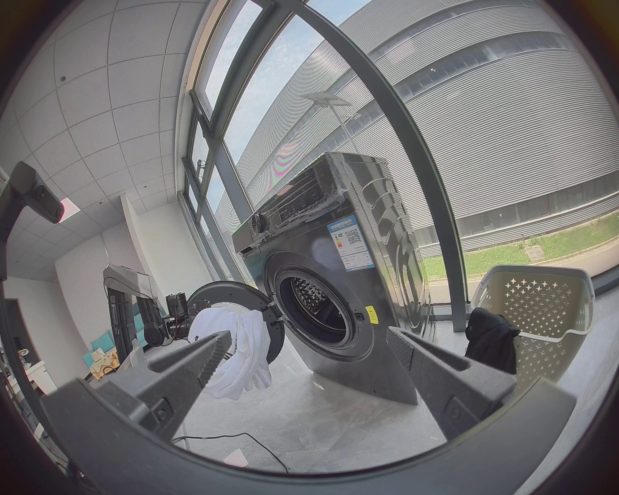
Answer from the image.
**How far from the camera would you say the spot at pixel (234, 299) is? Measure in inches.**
The spot at pixel (234, 299) sits about 24.9 in away.

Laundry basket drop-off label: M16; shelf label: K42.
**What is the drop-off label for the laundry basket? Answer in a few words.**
M16

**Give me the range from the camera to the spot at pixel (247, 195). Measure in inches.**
I'd say 62.9 in.

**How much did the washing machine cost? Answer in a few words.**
Can't tell from the photo.

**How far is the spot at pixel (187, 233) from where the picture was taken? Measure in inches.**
I'd say 145.9 in.

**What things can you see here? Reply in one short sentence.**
I can see a washing machine, white cloth, a laundry basket with dark cloth, gripper jaws, a cable and large windows.

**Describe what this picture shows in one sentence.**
A wide, curved view past two dark gripper jaws shows an open front-loading washing machine by tall windows, with white cloth near its door and a basket to the right.

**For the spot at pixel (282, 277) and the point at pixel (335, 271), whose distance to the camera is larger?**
It's the spot at pixel (282, 277).

